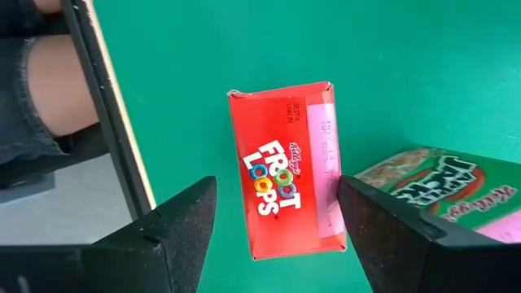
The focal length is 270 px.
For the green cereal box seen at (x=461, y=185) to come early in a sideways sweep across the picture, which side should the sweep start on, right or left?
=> Right
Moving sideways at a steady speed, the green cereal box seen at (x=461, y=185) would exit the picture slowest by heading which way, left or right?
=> Left
